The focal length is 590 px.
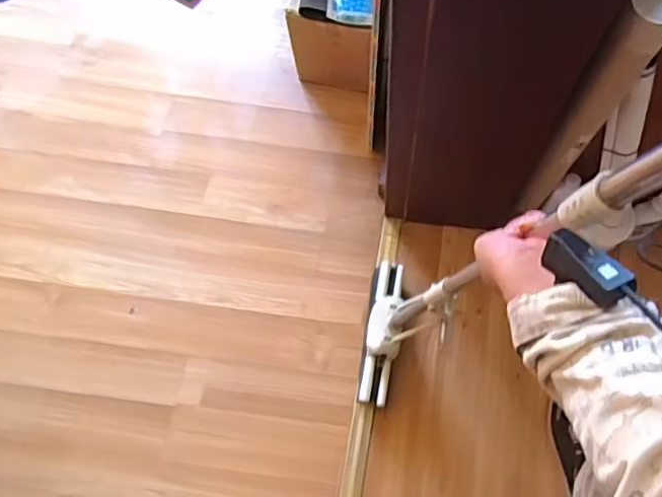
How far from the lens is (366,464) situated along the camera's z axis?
1.003m

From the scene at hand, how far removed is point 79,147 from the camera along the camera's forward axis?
4.275 feet

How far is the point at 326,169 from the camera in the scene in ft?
4.055

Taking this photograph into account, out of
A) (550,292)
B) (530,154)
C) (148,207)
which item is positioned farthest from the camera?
(148,207)

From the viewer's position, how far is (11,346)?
116.3 centimetres

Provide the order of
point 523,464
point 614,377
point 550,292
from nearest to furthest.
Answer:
point 614,377
point 550,292
point 523,464

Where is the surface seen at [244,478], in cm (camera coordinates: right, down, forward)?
(-13.8, 38.1, 104.4)

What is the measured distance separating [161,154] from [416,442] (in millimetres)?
774

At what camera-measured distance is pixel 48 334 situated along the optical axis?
45.89 inches

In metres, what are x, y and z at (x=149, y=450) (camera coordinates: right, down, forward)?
(-0.299, 0.338, 1.073)

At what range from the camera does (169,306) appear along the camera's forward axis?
1.166m

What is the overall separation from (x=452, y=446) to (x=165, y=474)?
1.573ft

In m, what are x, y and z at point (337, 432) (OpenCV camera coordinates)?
(0.015, 0.314, 1.048)

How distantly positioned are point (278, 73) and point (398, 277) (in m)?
0.603

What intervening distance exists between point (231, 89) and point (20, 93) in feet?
1.481

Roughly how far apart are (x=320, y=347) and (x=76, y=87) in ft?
2.611

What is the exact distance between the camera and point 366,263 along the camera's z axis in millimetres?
1165

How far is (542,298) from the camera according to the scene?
419 mm

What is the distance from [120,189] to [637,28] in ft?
3.314

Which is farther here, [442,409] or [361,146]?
[361,146]

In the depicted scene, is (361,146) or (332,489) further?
(361,146)

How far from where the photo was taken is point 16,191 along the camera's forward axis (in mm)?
1292

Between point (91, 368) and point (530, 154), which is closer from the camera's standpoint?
point (530, 154)
